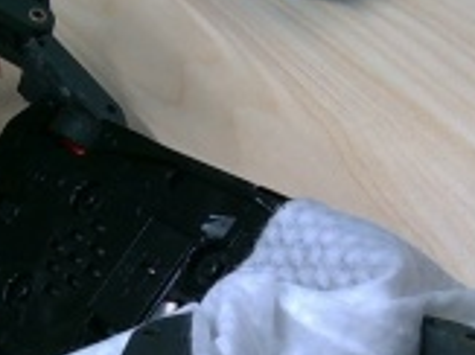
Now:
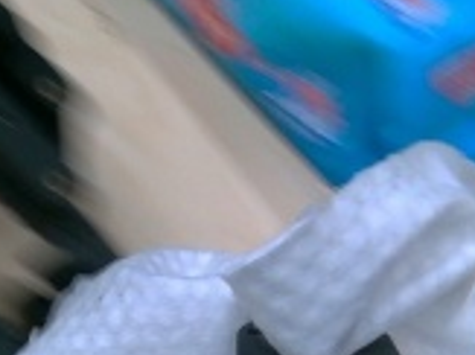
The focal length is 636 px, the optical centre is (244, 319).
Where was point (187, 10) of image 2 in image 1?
out of view
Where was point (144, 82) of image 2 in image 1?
out of view
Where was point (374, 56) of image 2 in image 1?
out of view
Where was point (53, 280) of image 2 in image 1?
moved
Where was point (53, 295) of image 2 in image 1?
moved
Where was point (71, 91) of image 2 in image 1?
out of view
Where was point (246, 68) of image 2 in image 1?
out of view
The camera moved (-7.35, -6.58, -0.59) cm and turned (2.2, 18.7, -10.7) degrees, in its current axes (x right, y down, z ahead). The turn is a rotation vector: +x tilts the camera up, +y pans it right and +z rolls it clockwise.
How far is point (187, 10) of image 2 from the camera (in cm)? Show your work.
Match in image 1: out of view, so can't triangulate
Depth by eye ≈ 27.0 cm
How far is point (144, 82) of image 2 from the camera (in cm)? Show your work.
Match in image 1: out of view, so can't triangulate
Depth by eye ≈ 26.9 cm
